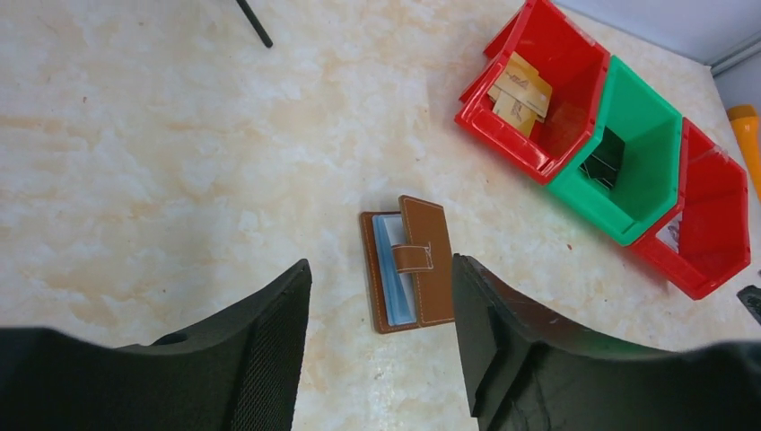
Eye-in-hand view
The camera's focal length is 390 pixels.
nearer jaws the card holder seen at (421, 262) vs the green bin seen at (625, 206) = the card holder
